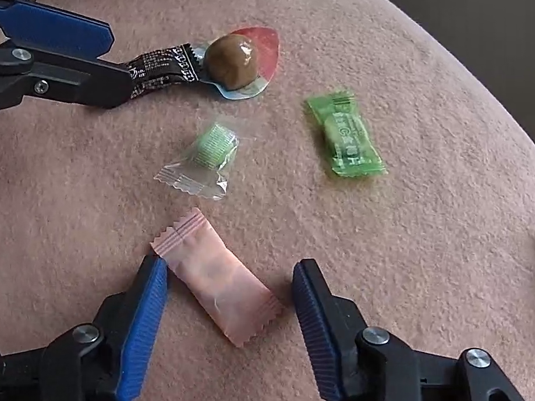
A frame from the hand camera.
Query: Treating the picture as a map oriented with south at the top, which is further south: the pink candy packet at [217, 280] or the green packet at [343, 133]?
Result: the green packet
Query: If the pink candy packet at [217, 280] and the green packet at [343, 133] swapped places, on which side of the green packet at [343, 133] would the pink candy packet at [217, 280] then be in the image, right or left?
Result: right
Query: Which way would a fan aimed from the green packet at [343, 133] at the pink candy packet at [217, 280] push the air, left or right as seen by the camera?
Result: left
